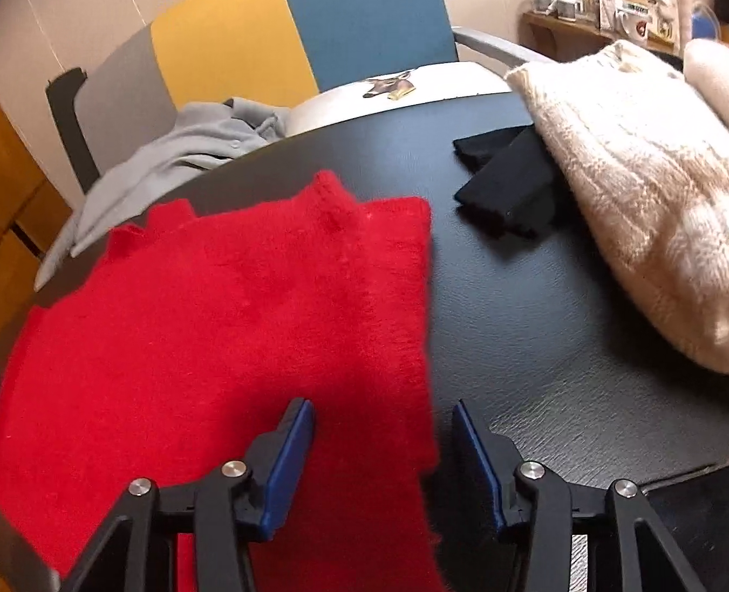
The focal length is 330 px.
Prompt: What's the z-distance of point <204, 118> from the camera in centimetres?
Response: It's 64.4cm away.

Prompt: distance camera point <551, 225>
Measure in centimetres.
Response: Maybe 18.2cm.

Prompt: Of point <231, 414> and point <259, 268>, which one is farther from the camera?
Response: I think point <259, 268>.

Prompt: Distance between point <458, 159> and point <259, 268> please
Measure in centimetres.
Response: Roughly 17.7cm in a straight line.

Prompt: I need the depth offset of point <458, 159> relative to point <175, 495>, please. Measure in centimetres.
Response: Approximately 18.0cm.

Prompt: If you stretched a string from point <591, 335> straight to point <231, 414>, how long would it be in centimetres?
Response: Looks like 17.2cm.

Prompt: Where along the depth axis is point <591, 335>, counting from the camera in centimetres?
Response: Roughly 13.6cm from the viewpoint.

